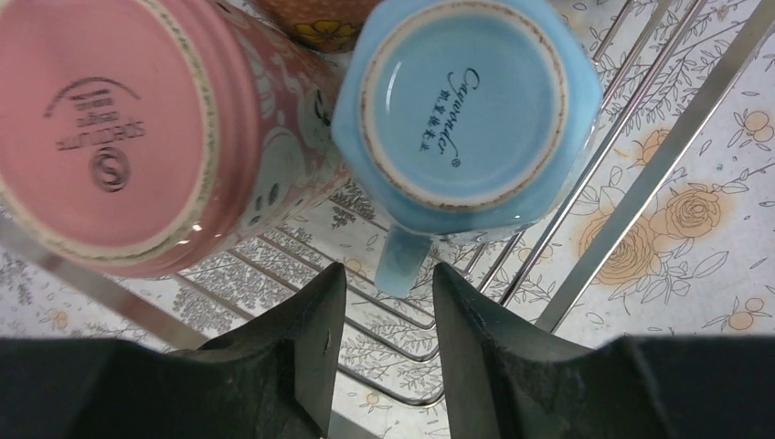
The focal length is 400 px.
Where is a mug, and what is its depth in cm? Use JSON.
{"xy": [472, 93], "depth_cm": 9.0}
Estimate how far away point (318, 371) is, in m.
0.093
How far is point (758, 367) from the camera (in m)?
0.032
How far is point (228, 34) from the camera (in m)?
0.098
